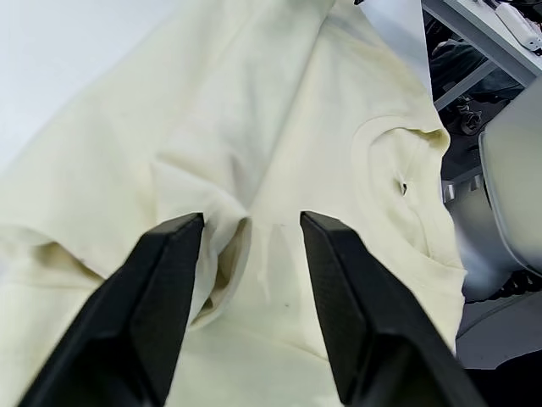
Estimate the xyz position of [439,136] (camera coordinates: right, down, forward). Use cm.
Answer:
(15.5, -7.3, 23.8)

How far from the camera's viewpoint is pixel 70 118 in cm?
12.4

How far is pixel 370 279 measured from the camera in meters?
0.060

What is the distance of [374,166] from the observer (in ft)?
0.652

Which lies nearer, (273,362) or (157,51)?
(273,362)

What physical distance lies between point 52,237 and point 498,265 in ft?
0.982

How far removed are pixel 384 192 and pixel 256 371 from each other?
14.7 cm

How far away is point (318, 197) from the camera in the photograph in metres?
0.167

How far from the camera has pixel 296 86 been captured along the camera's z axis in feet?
0.652

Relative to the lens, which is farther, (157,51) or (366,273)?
(157,51)

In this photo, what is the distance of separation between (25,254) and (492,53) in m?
1.113

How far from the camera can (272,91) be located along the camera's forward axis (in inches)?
7.19

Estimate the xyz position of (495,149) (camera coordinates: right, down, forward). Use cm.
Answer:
(18.8, -5.5, 21.3)

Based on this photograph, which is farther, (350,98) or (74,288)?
(350,98)

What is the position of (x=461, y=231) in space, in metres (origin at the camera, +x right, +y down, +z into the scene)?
(0.166, 0.014, 0.224)

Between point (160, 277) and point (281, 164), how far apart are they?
11.7 cm

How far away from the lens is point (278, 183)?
0.517 feet

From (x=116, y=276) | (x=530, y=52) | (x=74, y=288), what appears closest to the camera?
(x=116, y=276)

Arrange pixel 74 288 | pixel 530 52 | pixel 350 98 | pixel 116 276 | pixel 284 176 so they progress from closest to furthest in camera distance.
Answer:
1. pixel 116 276
2. pixel 74 288
3. pixel 284 176
4. pixel 350 98
5. pixel 530 52

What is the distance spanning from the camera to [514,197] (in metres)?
0.186

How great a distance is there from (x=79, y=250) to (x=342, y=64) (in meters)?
0.258

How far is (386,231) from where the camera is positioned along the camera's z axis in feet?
0.577

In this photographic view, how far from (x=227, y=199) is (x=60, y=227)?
0.209 feet
